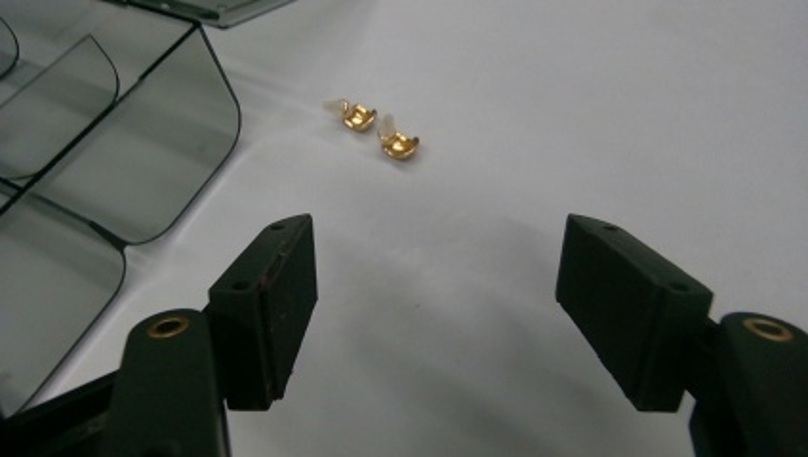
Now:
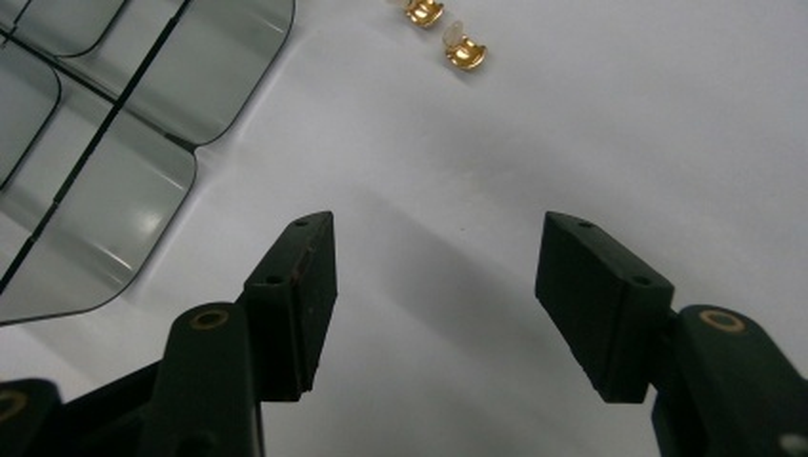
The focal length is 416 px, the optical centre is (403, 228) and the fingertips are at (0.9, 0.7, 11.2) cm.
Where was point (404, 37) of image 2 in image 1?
[344, 140]
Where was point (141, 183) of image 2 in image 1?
[55, 292]
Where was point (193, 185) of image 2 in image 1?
[119, 290]
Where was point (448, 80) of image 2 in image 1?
[387, 171]
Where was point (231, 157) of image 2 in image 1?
[167, 259]
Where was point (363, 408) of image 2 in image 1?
out of view
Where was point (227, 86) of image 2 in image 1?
[169, 192]
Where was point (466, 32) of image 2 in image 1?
[398, 129]
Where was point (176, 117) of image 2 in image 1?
[106, 220]
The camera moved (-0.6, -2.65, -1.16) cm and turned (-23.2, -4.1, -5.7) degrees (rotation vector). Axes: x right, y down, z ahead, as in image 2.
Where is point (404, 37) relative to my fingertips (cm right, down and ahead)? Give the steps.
Match in image 1: (344, 140)
Lens distortion: small
Corrected for the turn = (344, 140) rotated by (23.2, 4.1, 5.7) degrees = (386, -68)
Parallax in y = -68 - 37 = -105 px
Pixels from centre = -68 - 228 = -296 px
Depth = (focal length · move down - pixels from centre · move ahead) / parallax = (416 · (-2.65) - (-296) · (-1.16)) / (-105) = (-1102.4 - 343.36) / (-105) = -1445.76 / (-105) = 13.8 cm
Right of the camera = (x - centre x) · depth / focal length = (404 - 403) · 13.8 / 416 = 0.0 cm
Down from the camera = (y - centre y) · depth / focal length = (37 - 228) · 13.8 / 416 = -6.3 cm
Offset = (right, down, depth) - fingertips = (0.0, -6.3, 13.8) - (0.9, 0.7, 11.2) = (-0.9, -7.0, 2.6) cm
Between the fingers? no
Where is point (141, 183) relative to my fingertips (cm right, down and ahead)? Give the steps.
Match in image 1: (55, 292)
Lens distortion: small
Corrected for the turn = (55, 292) rotated by (23.2, 4.1, 5.7) degrees = (95, 89)
Parallax in y = 89 - 183 = -94 px
Pixels from centre = 89 - 228 = -139 px
Depth = (focal length · move down - pixels from centre · move ahead) / parallax = (416 · (-2.65) - (-139) · (-1.16)) / (-94) = (-1102.4 - 161.24) / (-94) = -1263.64 / (-94) = 13.4 cm
Right of the camera = (x - centre x) · depth / focal length = (141 - 403) · 13.4 / 416 = -8.4 cm
Down from the camera = (y - centre y) · depth / focal length = (183 - 228) · 13.4 / 416 = -1.4 cm
Offset = (right, down, depth) - fingertips = (-8.4, -1.4, 13.4) - (0.9, 0.7, 11.2) = (-9.3, -2.1, 2.2) cm
Between the fingers? no
